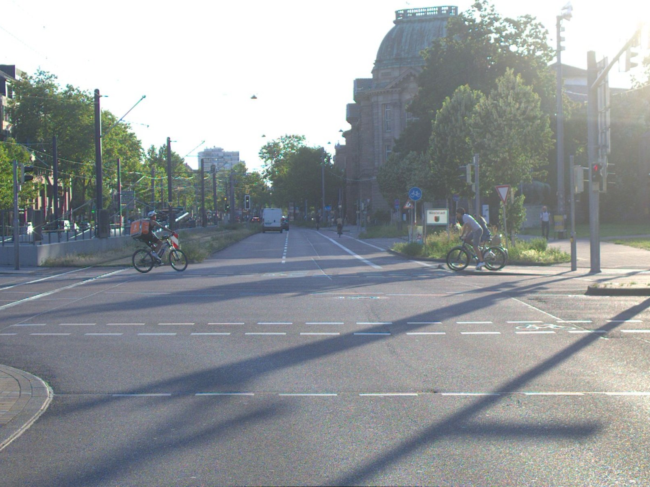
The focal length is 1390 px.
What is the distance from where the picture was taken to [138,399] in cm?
1179

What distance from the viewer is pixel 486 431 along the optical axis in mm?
9980

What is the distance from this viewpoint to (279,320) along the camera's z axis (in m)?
20.8

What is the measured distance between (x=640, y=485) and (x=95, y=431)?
4.02m

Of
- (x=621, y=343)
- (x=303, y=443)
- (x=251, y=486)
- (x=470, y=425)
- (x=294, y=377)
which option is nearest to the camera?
(x=251, y=486)

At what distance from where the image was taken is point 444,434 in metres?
9.88

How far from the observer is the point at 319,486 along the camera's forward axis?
7967mm

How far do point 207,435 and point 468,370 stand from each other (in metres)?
4.72

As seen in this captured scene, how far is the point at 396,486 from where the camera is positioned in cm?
795

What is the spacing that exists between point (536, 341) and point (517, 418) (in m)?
6.45

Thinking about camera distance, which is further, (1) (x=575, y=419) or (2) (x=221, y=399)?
(2) (x=221, y=399)

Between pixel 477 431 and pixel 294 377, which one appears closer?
pixel 477 431

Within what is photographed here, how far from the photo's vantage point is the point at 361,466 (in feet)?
28.4

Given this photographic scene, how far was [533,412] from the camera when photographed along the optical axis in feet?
36.5

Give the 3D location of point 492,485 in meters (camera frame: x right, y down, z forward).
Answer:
(0.97, 1.39, 8.08)

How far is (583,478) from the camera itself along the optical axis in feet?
27.2

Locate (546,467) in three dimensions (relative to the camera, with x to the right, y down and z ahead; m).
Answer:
(1.38, 1.38, 8.66)

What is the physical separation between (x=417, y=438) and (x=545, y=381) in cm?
366

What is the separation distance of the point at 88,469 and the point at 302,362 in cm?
640

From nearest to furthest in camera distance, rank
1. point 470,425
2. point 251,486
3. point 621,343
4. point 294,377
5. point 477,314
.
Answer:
1. point 251,486
2. point 470,425
3. point 294,377
4. point 621,343
5. point 477,314

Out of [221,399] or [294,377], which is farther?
[294,377]

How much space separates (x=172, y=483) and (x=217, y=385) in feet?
15.3

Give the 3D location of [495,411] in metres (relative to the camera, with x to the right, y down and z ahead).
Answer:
(1.36, 1.33, 11.10)
